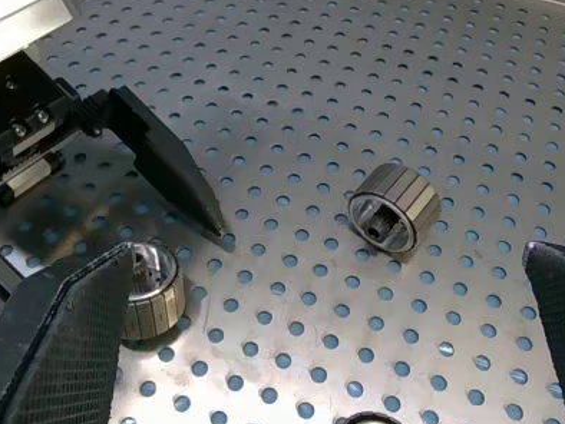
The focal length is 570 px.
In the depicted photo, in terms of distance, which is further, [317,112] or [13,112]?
[317,112]

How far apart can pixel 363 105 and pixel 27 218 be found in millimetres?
188

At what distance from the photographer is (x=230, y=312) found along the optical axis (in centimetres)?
24.1

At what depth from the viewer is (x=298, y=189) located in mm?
281

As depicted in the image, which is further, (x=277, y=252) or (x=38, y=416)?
(x=277, y=252)

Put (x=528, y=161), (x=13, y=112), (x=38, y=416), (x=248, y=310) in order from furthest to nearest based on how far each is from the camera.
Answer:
(x=528, y=161), (x=248, y=310), (x=13, y=112), (x=38, y=416)

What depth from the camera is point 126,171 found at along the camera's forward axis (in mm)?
282

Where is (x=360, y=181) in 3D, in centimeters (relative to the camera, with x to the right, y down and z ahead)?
(3.9, -1.5, 28.7)

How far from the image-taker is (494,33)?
366mm

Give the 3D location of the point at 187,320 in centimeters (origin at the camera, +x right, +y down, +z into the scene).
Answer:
(-4.0, 4.6, 23.8)

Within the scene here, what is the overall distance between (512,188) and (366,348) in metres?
0.12

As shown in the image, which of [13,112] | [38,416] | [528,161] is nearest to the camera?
[38,416]

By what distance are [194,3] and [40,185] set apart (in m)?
0.17

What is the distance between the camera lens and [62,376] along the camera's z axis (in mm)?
70

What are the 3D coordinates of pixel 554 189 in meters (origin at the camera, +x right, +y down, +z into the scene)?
(0.139, -0.011, 0.291)

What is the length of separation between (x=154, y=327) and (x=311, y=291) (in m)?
0.07

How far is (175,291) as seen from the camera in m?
0.23

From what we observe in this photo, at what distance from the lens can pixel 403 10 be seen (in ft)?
1.25

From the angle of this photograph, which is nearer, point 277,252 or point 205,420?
point 205,420

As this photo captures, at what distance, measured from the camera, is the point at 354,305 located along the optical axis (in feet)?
0.81

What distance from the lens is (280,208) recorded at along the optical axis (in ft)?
0.90

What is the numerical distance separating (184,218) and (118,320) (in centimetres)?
17.7
